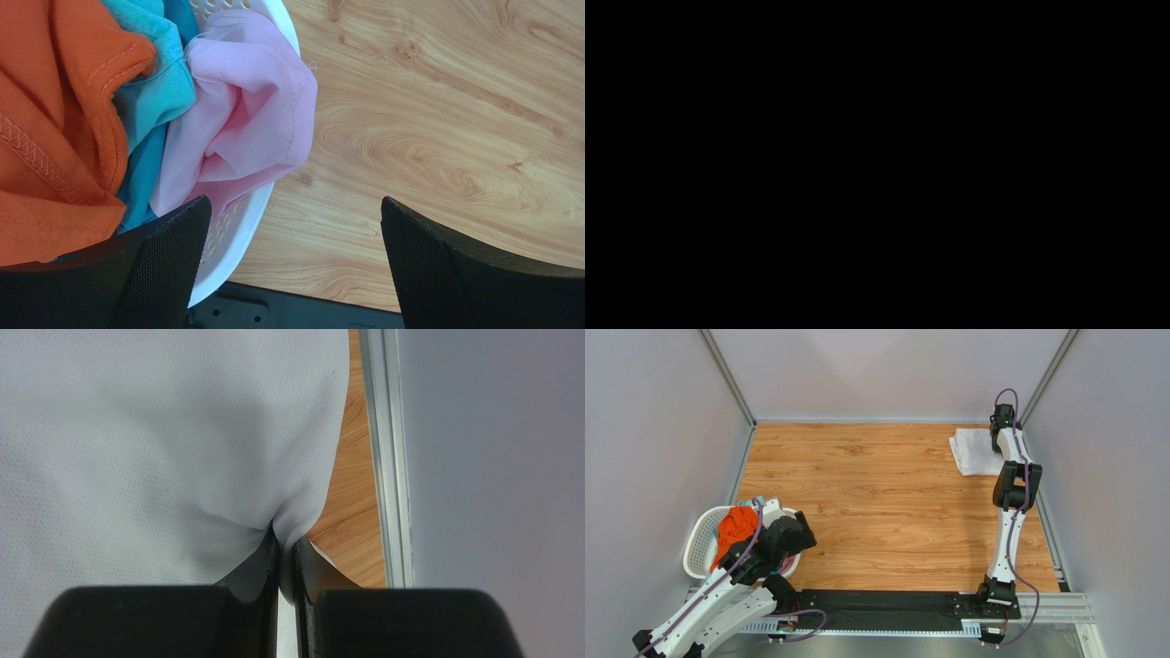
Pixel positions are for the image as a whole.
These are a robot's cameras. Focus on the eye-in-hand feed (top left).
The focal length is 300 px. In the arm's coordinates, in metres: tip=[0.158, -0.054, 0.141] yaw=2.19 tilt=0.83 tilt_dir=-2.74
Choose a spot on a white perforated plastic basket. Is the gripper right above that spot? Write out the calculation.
White perforated plastic basket: at (241, 223)
Spot straight below the gripper: (277, 191)
Error right in the picture: about -0.023 m
Error up in the picture: about -0.020 m
Picture right, in the arm's axes = (cos(yaw), sin(yaw)) = (cos(2.19), sin(2.19)) = (-0.580, 0.814)
Picture up, in the arm's axes = (-sin(yaw), cos(yaw)) = (-0.814, -0.580)
Move = error right * picture right + error up * picture up = -0.023 * (-0.580, 0.814) + (-0.020) * (-0.814, -0.580) = (0.030, -0.007) m
Goal = tip + move = (0.158, -0.054) + (0.030, -0.007) = (0.188, -0.061) m
Length of the move = sqrt(0.030^2 + (-0.007)^2) = 0.031 m
Lined up (within 0.02 m)? 0.031 >= 0.02, so no
